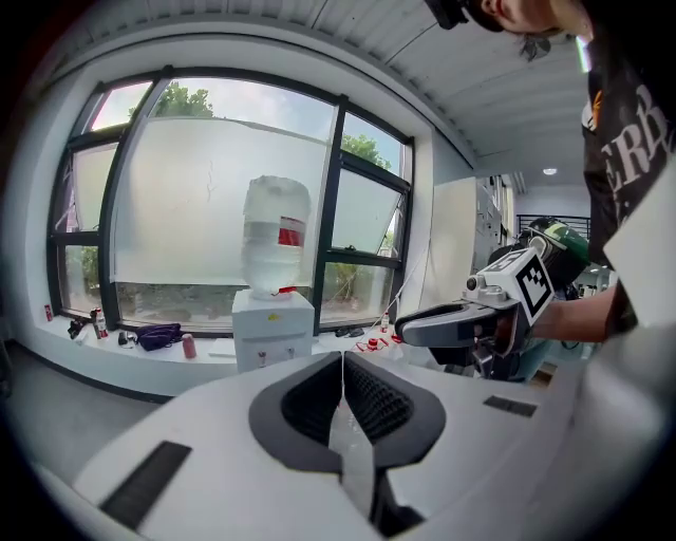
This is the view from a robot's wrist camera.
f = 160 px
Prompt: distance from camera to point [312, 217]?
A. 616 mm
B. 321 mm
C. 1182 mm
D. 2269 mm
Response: C.

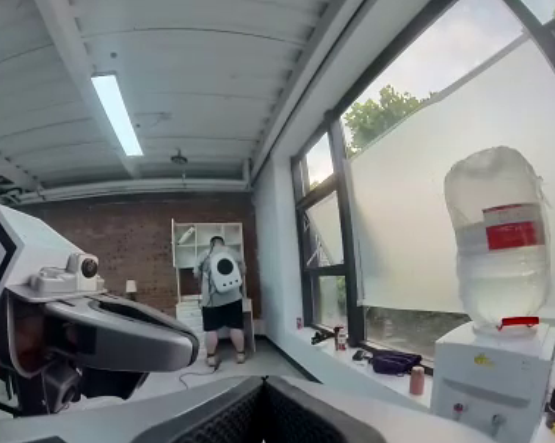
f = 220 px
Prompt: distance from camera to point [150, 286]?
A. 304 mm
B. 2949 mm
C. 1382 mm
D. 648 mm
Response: B.

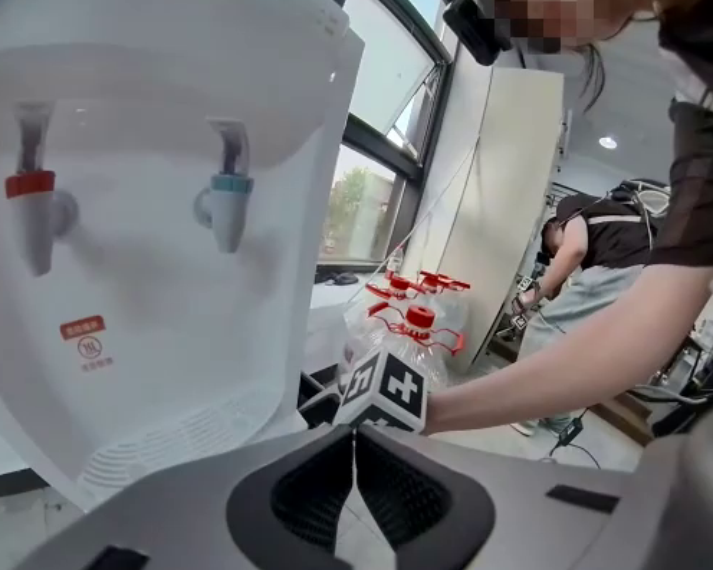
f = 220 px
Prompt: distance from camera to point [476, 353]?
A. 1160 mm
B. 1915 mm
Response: A.

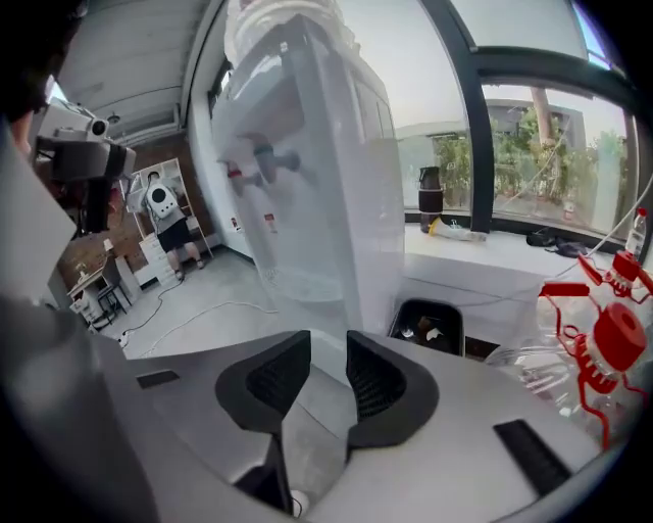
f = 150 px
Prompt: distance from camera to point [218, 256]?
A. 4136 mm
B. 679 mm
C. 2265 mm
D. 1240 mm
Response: C.

